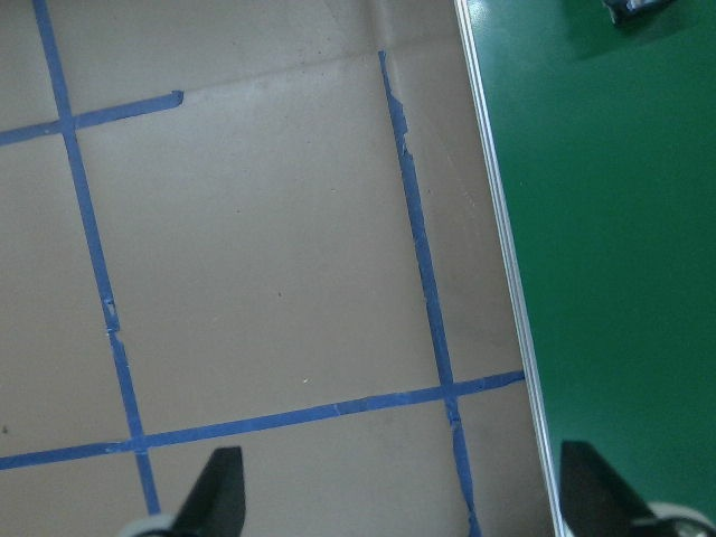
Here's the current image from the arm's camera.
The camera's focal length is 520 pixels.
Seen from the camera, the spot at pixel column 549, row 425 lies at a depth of 314 millimetres.
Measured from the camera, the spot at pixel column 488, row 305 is 383 millimetres away.
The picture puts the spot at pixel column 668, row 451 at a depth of 313 millimetres.
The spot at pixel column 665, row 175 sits 301 millimetres from the camera.
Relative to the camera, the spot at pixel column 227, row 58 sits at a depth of 377 millimetres.
